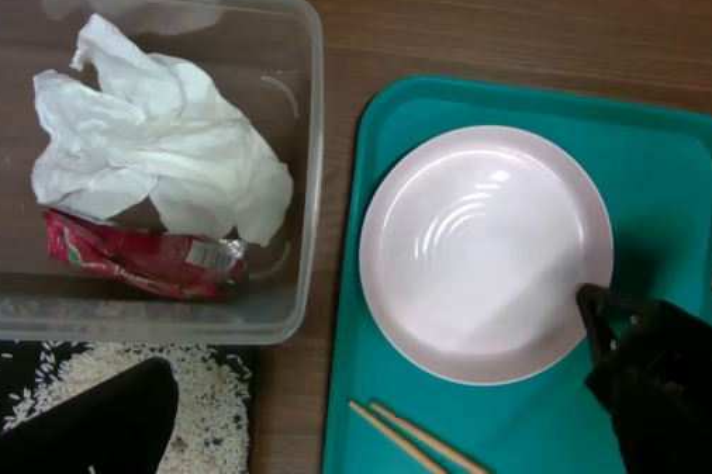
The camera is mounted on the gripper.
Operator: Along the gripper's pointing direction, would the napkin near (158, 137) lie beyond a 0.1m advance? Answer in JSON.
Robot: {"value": true}
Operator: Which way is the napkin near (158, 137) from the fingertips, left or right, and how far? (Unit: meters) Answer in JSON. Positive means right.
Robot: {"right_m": -0.153}
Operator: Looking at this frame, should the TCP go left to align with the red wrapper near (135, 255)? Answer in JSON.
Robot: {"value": true}
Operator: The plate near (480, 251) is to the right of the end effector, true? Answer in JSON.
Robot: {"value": true}
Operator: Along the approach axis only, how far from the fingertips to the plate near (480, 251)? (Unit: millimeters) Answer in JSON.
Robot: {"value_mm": 228}
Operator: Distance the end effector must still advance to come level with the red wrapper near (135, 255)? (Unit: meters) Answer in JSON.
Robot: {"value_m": 0.193}
